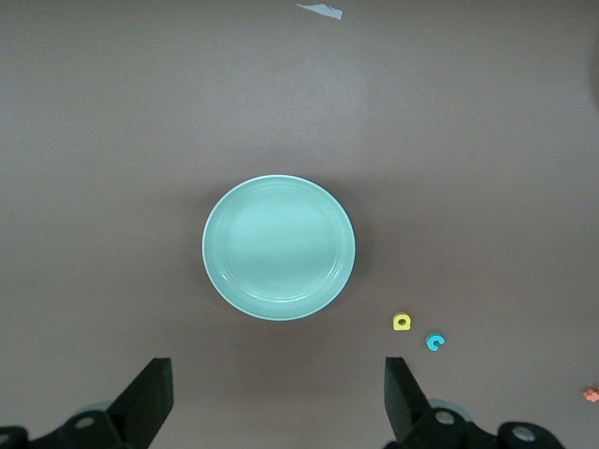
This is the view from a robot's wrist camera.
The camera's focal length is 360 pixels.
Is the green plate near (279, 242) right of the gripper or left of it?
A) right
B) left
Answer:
B
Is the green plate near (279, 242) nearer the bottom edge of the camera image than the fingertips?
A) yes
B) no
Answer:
B
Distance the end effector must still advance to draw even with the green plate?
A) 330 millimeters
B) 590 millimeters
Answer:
A
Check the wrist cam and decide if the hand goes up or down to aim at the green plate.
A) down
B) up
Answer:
B
